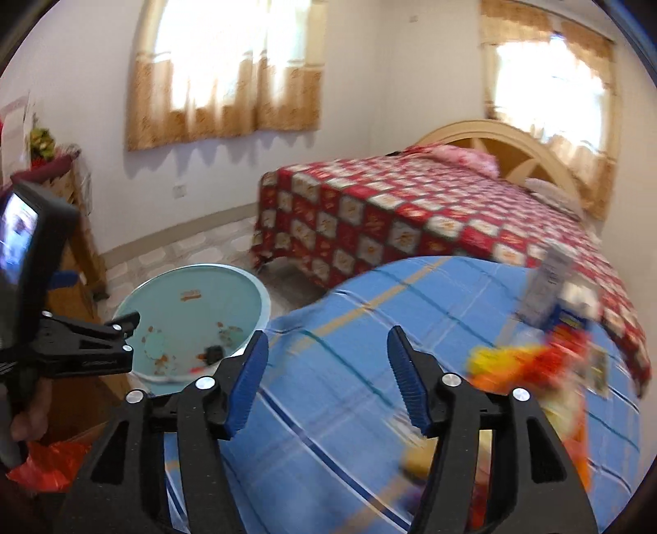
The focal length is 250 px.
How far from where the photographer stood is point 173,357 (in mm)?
378

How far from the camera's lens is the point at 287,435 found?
0.534 ft

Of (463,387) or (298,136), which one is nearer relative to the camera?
(463,387)

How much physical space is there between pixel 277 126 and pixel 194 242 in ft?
3.475

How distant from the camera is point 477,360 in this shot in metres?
0.212

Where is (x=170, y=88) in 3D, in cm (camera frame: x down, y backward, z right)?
(-106.3, -98.8, -90.4)

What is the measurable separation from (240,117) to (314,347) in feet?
5.638

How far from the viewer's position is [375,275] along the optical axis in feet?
1.182

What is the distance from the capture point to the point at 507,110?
1.556 meters

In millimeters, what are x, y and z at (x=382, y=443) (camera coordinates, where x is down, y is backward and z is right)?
(137, -164, 45)

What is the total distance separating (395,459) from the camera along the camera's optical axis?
151mm

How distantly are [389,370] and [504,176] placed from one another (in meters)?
2.455

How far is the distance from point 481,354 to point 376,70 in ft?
9.885

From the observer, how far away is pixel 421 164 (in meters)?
1.538

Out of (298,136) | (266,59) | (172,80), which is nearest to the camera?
(172,80)

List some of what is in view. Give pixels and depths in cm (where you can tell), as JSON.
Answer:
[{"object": "blue blanket", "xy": [370, 312], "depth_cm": 29.0}, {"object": "red bag", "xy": [45, 464]}, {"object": "bin", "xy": [181, 288], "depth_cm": 36.3}, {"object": "white carton", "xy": [550, 284]}]

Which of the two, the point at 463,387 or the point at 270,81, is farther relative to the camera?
the point at 270,81

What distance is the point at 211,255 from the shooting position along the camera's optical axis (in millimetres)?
1475
